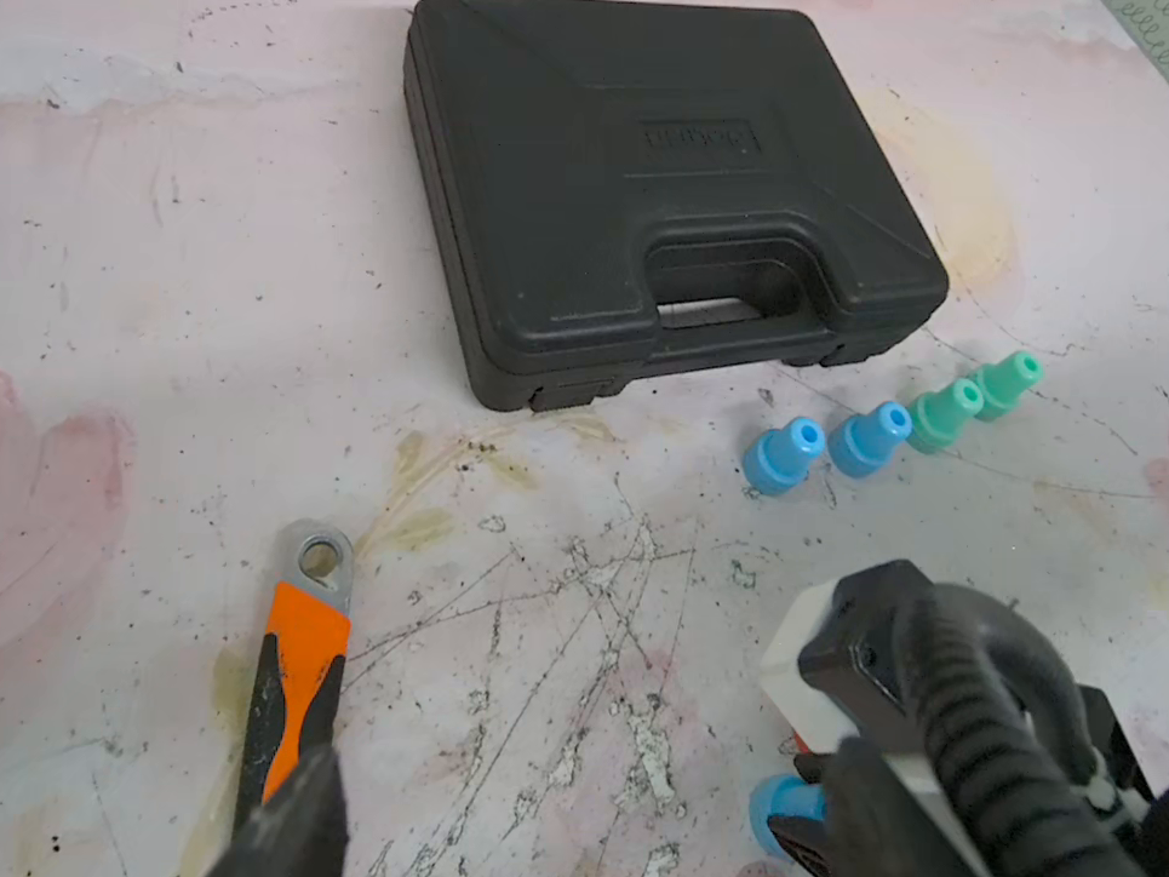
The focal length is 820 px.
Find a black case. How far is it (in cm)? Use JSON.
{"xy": [648, 149], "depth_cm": 37.0}
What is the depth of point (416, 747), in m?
0.29
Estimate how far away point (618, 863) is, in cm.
28.8
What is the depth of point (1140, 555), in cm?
42.8
